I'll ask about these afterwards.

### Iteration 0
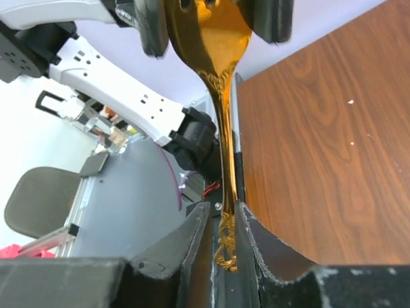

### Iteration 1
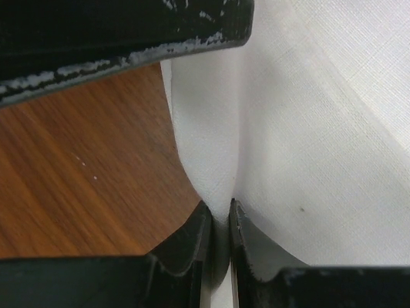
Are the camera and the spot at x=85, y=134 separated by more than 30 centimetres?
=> no
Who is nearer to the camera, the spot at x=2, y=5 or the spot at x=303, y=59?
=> the spot at x=2, y=5
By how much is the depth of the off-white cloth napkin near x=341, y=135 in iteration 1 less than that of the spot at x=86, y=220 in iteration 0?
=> 70.5 centimetres
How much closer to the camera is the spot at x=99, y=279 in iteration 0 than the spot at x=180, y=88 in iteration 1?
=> 9.6 centimetres
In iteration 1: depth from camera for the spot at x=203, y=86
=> 13.2 centimetres
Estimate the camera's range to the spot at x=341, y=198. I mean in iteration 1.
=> 13.1 centimetres
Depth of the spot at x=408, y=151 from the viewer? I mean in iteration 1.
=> 12.1 centimetres
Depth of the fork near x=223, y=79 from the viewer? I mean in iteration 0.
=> 10.0 centimetres
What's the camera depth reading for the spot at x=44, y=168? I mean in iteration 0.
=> 144.1 centimetres
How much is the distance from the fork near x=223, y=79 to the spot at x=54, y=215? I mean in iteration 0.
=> 142.7 centimetres
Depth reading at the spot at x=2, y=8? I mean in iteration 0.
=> 35.7 centimetres
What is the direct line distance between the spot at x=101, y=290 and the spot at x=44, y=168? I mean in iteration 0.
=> 158.2 centimetres
